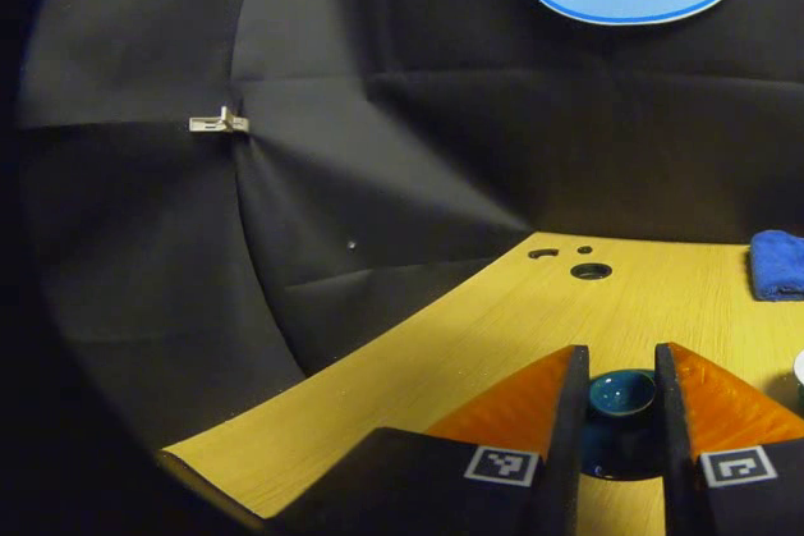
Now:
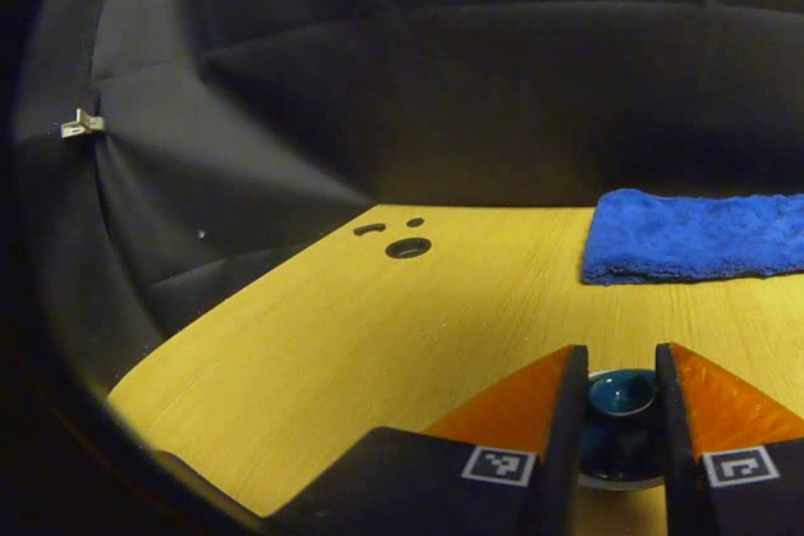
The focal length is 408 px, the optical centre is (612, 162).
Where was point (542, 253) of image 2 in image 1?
[714, 278]
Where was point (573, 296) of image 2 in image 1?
[753, 309]
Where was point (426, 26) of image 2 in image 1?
[631, 85]
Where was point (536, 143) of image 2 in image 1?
[710, 189]
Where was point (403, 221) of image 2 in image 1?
[573, 248]
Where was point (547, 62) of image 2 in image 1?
[732, 125]
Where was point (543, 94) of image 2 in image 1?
[725, 150]
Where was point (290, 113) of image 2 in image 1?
[473, 143]
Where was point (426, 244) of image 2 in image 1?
[605, 268]
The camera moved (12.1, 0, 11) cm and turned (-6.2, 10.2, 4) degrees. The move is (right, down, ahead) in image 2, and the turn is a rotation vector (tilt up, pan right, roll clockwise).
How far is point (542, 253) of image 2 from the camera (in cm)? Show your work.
Match in image 1: (714, 278)
Lens distortion: too large to triangulate
Estimated depth ~ 41.2 cm
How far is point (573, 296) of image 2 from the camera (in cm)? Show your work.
Match in image 1: (753, 309)
Lens distortion: too large to triangulate
Estimated depth ~ 32.6 cm
